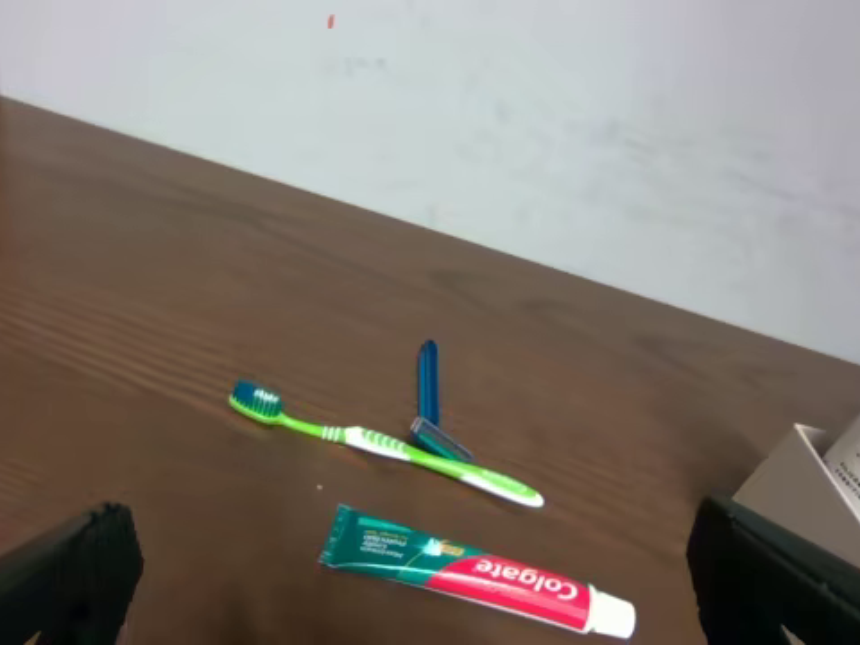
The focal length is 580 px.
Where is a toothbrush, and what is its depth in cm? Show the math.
Location: (255, 402)
Edges: (233, 394), (541, 506)
Size in pixels = sqrt((541 - 233)^2 + (506 - 394)^2) = 328 px
True size: about 18.4 cm
Distance from the camera = focal length * true size / size in pixels = 580 * 18.4 / 328 = 32.5 cm
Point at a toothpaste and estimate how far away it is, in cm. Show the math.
Location: (373, 547)
Edges: (474, 600), (489, 554)
Size in pixels = sqrt((489 - 474)^2 + (600 - 554)^2) = 48 px
True size: about 2.1 cm
Distance from the camera = focal length * true size / size in pixels = 580 * 2.1 / 48 = 25.4 cm
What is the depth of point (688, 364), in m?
0.51
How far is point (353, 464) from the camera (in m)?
0.32
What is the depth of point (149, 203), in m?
0.51
